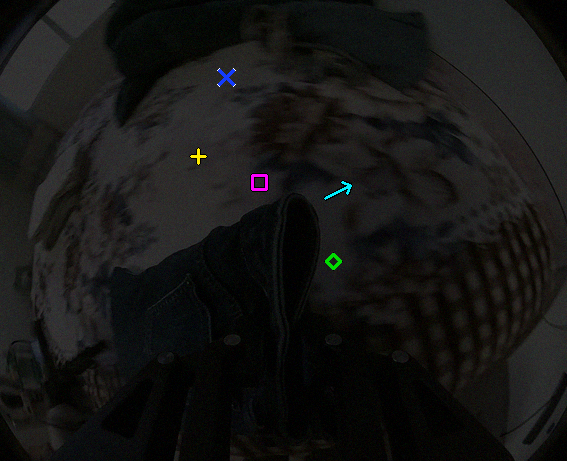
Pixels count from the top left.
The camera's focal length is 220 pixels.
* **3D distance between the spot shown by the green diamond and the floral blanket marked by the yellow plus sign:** 29 centimetres
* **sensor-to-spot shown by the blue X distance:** 41 centimetres
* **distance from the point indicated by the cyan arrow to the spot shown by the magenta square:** 12 centimetres
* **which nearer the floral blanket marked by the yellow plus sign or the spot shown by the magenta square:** The spot shown by the magenta square
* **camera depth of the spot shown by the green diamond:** 24 centimetres
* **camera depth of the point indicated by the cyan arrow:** 26 centimetres
